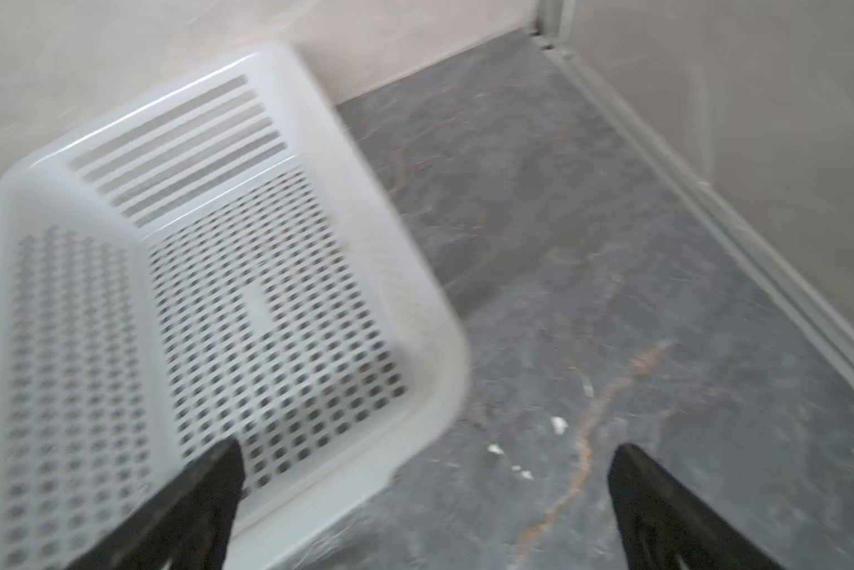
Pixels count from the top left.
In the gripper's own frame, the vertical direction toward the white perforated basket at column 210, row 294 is down.
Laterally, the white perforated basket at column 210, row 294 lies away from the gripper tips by 8 inches to the left.
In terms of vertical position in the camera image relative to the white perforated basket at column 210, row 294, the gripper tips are further down.
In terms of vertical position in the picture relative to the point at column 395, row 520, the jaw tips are further up.
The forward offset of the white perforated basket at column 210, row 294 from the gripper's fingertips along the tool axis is 9 inches.
